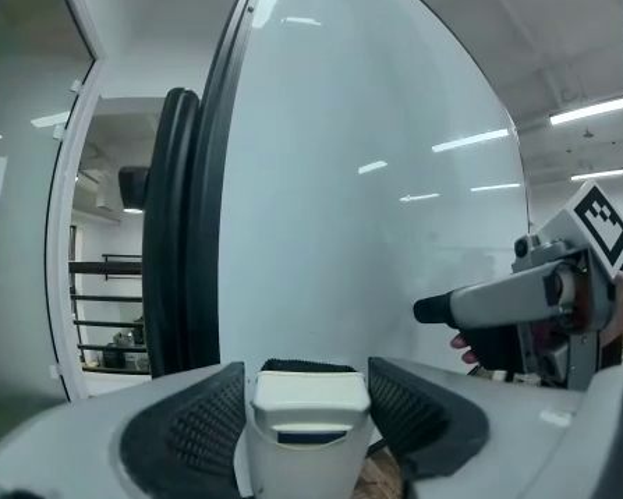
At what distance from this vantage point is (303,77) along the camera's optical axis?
0.513ft

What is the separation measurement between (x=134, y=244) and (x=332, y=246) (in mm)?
4820

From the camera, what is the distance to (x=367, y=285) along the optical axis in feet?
0.614

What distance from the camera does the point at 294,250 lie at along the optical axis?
5.95 inches

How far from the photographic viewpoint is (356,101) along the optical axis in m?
0.186

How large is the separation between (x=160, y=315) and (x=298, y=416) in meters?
0.091

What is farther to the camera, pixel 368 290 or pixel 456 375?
pixel 368 290

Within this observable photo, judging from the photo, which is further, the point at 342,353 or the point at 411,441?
the point at 342,353

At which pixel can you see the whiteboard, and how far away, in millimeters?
(368, 188), 189 millimeters

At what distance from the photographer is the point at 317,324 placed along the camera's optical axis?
16.0 cm

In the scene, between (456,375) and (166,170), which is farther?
(166,170)

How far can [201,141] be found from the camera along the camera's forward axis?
0.377ft

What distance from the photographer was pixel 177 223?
0.352 ft

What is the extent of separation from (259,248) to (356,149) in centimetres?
12.7

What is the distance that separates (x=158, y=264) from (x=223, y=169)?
71 mm

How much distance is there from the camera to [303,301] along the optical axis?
0.154 metres

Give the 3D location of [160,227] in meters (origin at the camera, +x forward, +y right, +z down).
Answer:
(0.101, -0.083, -0.013)

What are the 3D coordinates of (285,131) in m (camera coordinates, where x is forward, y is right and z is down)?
(0.148, -0.019, -0.089)
